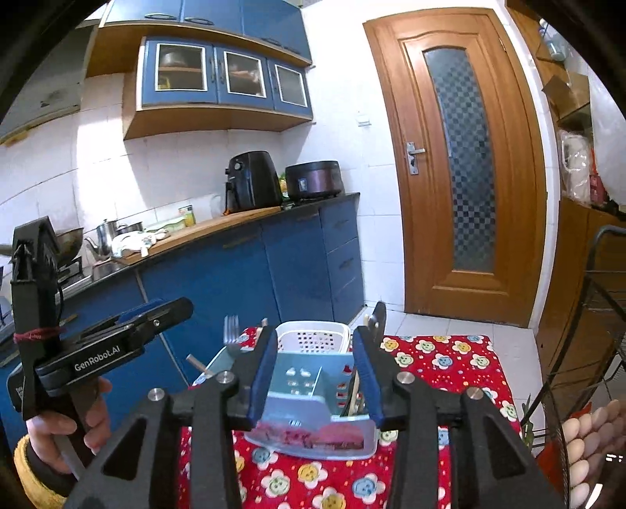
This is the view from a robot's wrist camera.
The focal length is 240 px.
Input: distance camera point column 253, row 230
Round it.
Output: I'd estimate 0.84 meters.
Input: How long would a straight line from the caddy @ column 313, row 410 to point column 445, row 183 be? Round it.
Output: Estimated: 1.27 meters.
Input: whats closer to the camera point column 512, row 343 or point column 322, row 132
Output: Point column 512, row 343 is in front.
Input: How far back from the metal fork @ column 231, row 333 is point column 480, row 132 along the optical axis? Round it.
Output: Approximately 0.56 meters.
